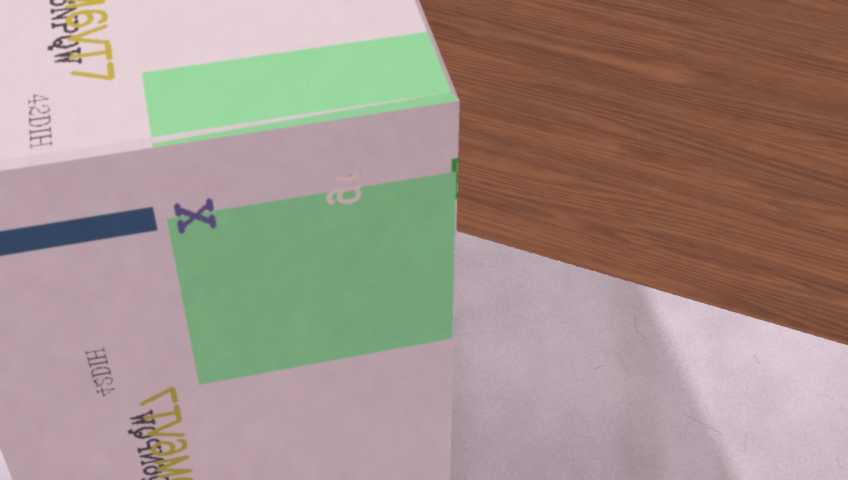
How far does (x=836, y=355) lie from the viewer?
0.372 m

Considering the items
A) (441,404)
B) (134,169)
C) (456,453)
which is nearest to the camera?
(134,169)

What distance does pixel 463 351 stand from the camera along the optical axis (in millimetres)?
373

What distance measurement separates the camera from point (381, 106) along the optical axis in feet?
0.485

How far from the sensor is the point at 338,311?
0.169 m

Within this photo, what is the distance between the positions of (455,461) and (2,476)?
118 millimetres

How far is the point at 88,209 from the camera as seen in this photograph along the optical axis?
5.81 inches

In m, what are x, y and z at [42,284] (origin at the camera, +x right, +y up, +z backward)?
(-0.045, -0.005, -0.154)

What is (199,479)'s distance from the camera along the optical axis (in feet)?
0.616

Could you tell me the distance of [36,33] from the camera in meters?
0.157

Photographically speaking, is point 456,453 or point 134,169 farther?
point 456,453

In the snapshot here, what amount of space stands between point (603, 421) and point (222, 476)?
0.607ft

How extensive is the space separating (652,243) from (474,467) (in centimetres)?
114.3

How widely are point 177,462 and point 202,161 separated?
0.055 metres

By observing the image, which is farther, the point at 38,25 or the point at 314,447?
the point at 314,447

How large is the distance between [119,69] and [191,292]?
0.093 ft

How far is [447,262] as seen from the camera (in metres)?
0.168

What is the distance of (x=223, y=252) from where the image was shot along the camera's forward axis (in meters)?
0.157

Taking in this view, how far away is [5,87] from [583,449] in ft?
0.757

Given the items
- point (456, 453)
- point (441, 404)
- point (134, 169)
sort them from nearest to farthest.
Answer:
point (134, 169) → point (441, 404) → point (456, 453)

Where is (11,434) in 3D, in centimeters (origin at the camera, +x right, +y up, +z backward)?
(-5.4, -2.5, -17.1)

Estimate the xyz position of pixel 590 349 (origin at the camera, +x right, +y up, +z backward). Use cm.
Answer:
(4.7, -3.1, -37.3)
